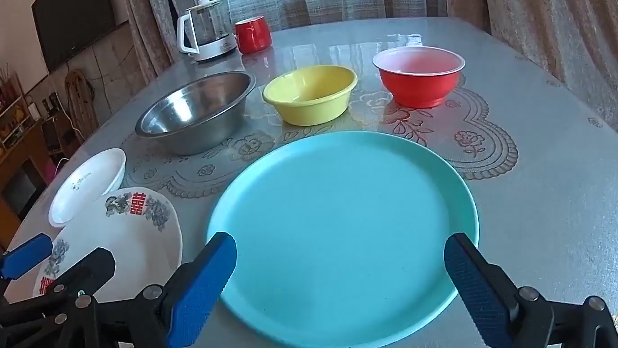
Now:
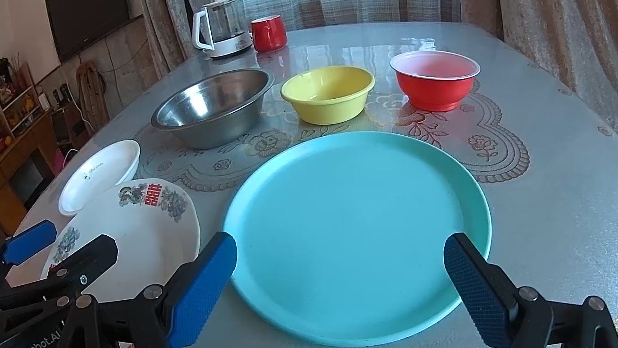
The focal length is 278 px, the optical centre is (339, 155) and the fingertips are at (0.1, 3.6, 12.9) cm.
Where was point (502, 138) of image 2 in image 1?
[490, 133]
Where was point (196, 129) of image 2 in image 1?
[180, 135]
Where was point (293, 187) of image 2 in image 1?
[276, 191]
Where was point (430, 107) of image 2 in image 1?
[415, 103]
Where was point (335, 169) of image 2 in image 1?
[318, 171]
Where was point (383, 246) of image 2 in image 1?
[367, 249]
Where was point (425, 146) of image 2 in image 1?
[410, 144]
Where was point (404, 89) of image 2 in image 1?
[388, 86]
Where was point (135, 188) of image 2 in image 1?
[121, 197]
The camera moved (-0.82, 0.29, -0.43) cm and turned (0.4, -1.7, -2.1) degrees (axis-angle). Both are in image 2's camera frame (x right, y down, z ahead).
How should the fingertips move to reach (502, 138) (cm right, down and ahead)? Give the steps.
Match in image 1: (490, 133)
Lens distortion: too large to triangulate
Depth: about 27.5 cm
Right of the camera: about 18.5 cm
Down from the camera: about -1.9 cm
Offset = (right, down, depth) - fingertips = (18.5, -1.9, 27.5) - (0.1, 3.6, 12.9) = (18.4, -5.5, 14.6) cm
Between the fingers? no
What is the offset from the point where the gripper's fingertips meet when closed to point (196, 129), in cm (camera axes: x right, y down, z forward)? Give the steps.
Match in image 1: (180, 135)
Lens distortion: too large to triangulate
Depth: about 27.4 cm
Right of the camera: about -15.6 cm
Down from the camera: about -2.8 cm
Offset = (right, down, depth) - fingertips = (-15.6, -2.8, 27.4) - (0.1, 3.6, 12.9) = (-15.7, -6.4, 14.5) cm
Between the fingers? no
